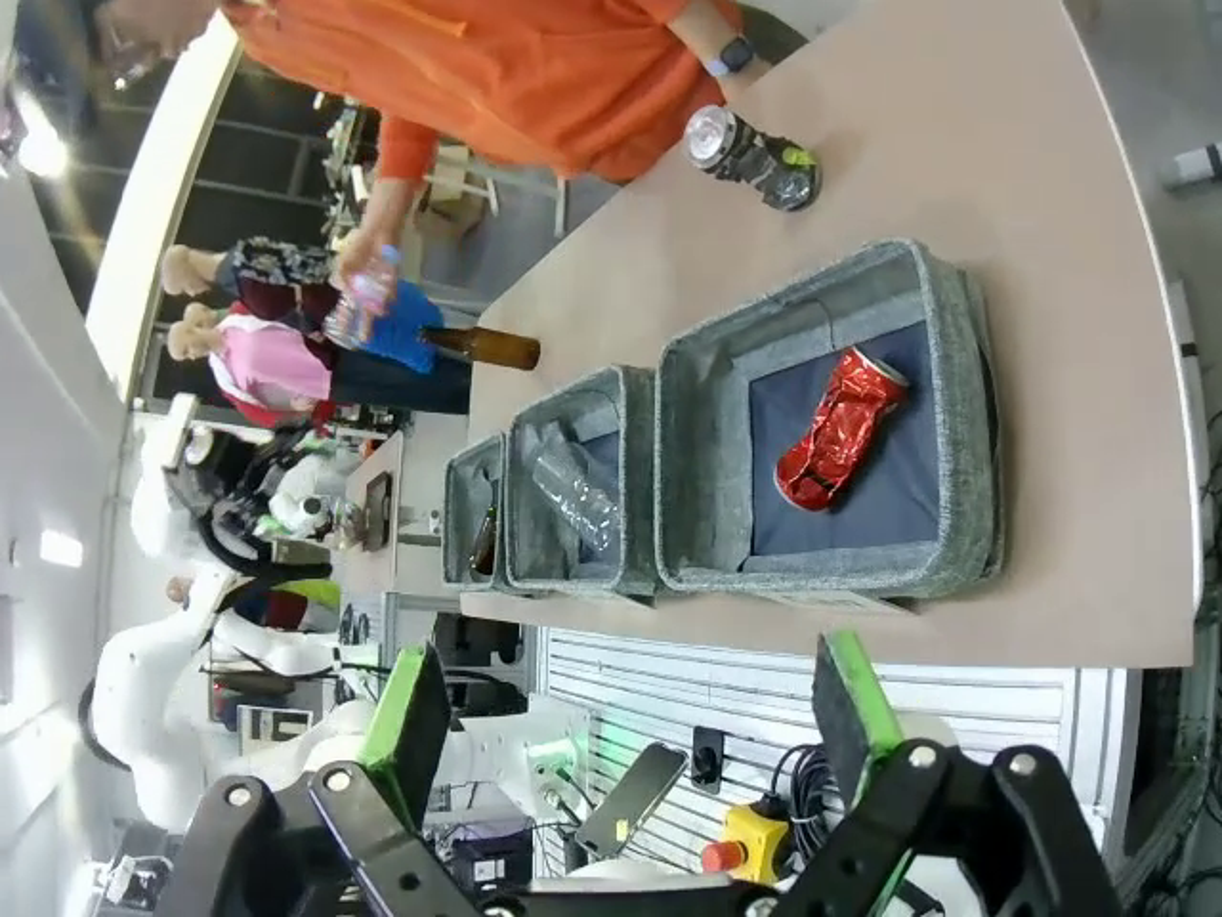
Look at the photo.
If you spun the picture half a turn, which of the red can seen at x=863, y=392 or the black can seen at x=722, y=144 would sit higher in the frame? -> the red can
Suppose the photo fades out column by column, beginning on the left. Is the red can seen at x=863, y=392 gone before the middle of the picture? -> no
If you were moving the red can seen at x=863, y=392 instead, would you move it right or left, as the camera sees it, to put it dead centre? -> left
